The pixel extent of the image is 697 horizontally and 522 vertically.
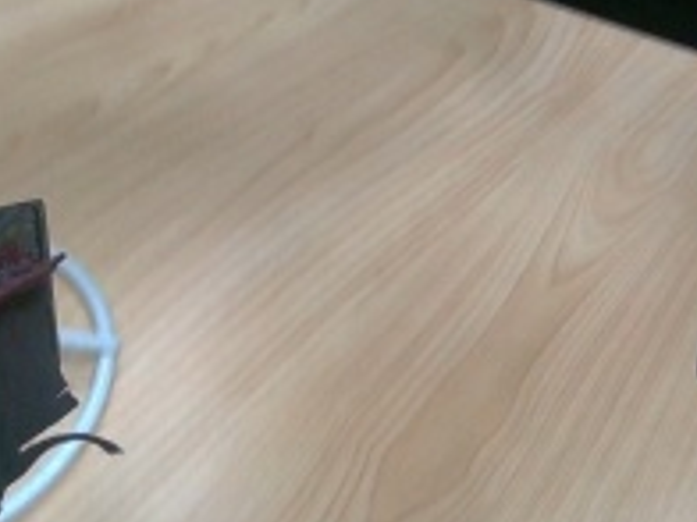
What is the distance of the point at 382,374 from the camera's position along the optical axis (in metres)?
0.25

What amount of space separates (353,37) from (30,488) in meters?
0.31

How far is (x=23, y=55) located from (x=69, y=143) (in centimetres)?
8.8

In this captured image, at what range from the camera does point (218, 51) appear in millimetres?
403

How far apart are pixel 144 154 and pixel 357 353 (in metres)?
0.14

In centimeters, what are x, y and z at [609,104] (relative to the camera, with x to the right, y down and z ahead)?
(13.5, -8.1, 40.2)

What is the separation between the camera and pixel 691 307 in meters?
0.29

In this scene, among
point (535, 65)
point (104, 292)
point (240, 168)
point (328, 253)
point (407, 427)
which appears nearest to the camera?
point (407, 427)

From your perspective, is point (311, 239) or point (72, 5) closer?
point (311, 239)

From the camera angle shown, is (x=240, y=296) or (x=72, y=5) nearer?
(x=240, y=296)

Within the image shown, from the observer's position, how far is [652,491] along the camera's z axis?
0.23m

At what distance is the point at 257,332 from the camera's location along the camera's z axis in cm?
26.1

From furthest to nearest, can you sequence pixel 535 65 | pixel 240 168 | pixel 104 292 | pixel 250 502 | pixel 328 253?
pixel 535 65
pixel 240 168
pixel 328 253
pixel 104 292
pixel 250 502

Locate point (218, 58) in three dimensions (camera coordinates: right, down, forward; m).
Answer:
(-0.069, -0.107, 0.399)

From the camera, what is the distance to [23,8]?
0.42 meters

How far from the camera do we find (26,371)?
0.09 meters

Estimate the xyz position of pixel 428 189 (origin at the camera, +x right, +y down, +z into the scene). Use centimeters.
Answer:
(3.4, -3.1, 33.0)

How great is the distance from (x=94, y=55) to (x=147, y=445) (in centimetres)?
24.1

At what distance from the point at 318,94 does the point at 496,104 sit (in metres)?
0.09

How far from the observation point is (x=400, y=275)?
0.29 metres

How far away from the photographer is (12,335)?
0.08 metres

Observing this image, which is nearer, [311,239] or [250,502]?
[250,502]
